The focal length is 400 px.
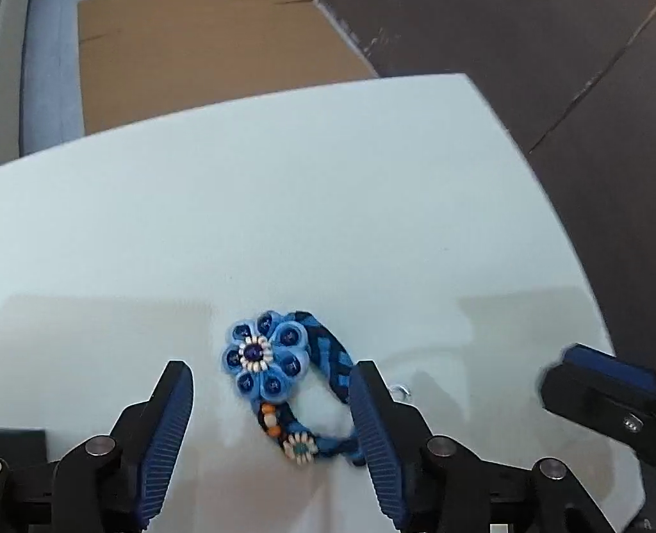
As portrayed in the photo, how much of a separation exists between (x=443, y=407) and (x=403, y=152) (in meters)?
0.146

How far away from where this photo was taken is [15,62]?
1.688 ft

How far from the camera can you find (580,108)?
47.6 cm

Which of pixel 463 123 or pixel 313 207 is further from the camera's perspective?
pixel 463 123

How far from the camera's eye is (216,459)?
148 millimetres

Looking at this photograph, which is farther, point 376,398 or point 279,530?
point 279,530

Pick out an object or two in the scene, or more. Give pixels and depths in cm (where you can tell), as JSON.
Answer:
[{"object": "blue braided bracelet", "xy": [285, 380]}, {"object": "white table", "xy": [202, 239], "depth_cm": 18.1}]

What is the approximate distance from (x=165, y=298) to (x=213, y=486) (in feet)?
0.284

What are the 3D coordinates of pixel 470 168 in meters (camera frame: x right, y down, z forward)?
(0.094, -0.062, 0.238)

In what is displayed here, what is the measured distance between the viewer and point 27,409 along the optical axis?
130 mm

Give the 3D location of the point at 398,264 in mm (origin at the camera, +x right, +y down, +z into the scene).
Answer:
(36, -1, 202)

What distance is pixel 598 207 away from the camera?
1.660 feet

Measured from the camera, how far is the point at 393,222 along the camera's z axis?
0.689 ft

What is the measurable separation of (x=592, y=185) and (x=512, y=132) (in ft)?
0.585

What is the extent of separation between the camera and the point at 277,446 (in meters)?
0.157

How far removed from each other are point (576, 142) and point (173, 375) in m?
0.635

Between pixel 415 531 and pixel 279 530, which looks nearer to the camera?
pixel 415 531

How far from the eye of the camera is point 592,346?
0.216 meters
